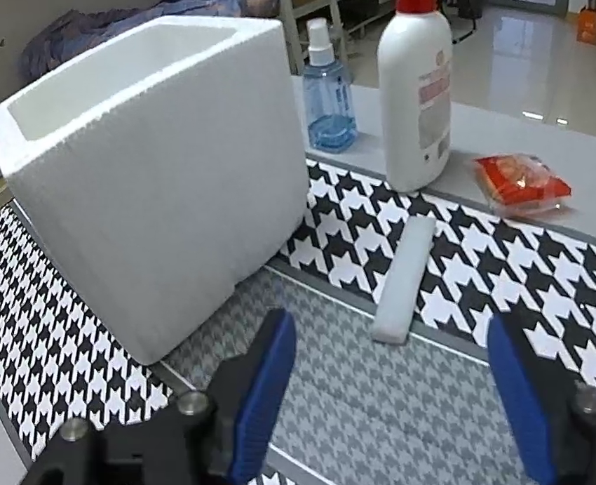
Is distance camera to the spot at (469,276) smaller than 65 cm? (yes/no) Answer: Yes.
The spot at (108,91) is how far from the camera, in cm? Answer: 32.0
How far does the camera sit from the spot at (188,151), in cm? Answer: 22.9
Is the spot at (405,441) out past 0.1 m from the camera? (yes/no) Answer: Yes.
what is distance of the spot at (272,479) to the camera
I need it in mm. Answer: 208
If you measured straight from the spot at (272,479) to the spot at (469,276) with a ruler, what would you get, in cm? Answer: 18.4
